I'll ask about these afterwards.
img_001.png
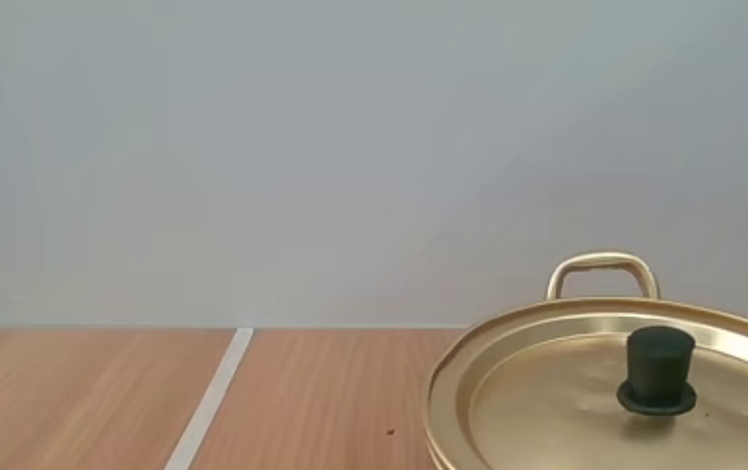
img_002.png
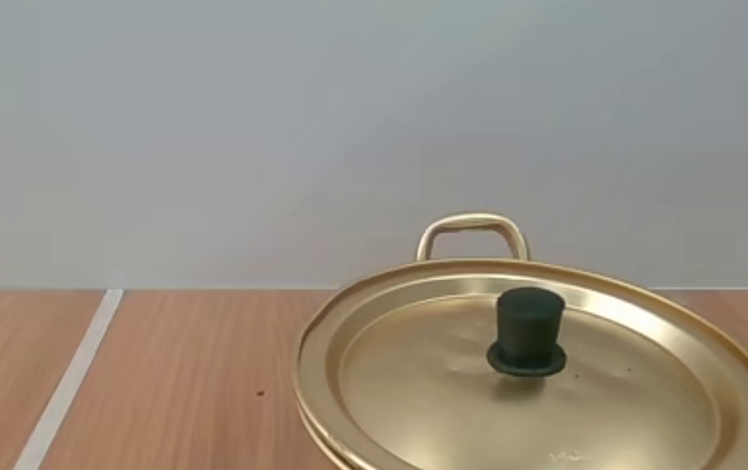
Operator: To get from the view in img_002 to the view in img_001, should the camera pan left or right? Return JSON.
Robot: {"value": "left"}
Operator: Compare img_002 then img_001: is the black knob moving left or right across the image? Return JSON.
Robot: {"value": "right"}
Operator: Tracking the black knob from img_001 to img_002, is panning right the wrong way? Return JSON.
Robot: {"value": "yes"}
